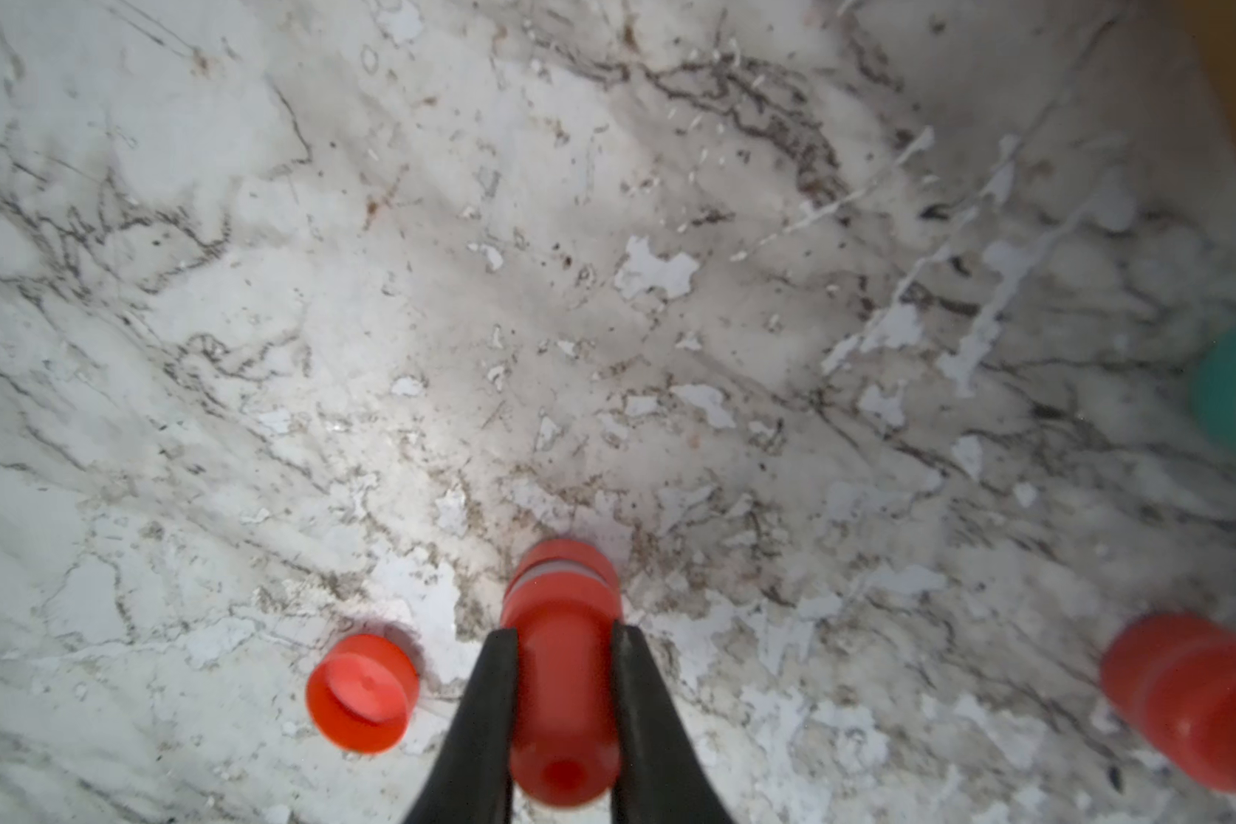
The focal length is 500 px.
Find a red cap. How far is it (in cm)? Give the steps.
Location: (362, 687)
Endpoints: (328, 738), (402, 651)
Apparent size = sqrt((402 - 328)**2 + (738 - 651)**2) = 114 px
True size ~ 2.8 cm
Distance = focal length * true size / apparent size = 500 * 2.8 / 114 = 12.3 cm
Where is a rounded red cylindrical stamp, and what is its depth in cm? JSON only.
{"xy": [583, 585], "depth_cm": 9.7}
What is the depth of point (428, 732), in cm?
12.9
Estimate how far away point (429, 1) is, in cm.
9.5
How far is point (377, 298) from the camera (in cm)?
10.8
